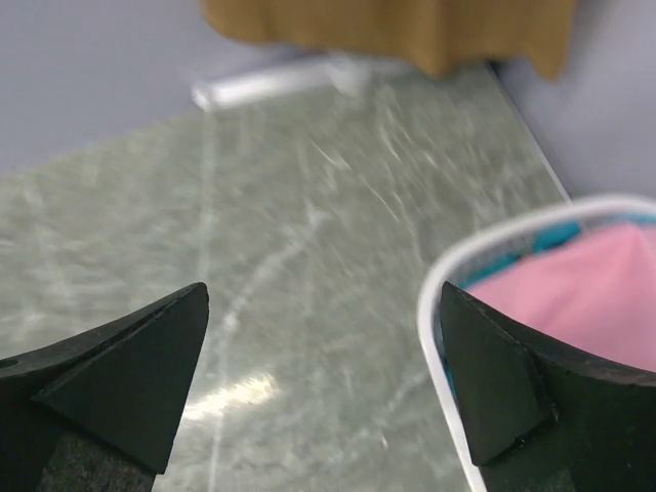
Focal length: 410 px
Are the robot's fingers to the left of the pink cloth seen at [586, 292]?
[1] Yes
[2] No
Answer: 1
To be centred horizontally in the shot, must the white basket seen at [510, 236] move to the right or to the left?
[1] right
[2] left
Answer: 2
